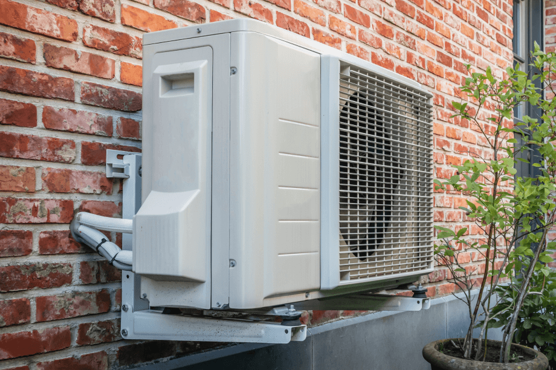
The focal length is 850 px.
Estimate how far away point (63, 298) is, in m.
1.979
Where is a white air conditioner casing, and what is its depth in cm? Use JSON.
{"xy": [278, 172], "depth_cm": 182.9}
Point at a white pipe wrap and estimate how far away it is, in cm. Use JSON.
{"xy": [105, 222], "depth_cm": 196.2}
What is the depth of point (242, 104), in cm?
177.5
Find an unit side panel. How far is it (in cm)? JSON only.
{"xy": [273, 170], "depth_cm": 181.5}
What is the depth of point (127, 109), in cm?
215.2
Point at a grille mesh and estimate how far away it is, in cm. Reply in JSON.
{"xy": [383, 177], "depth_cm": 205.8}
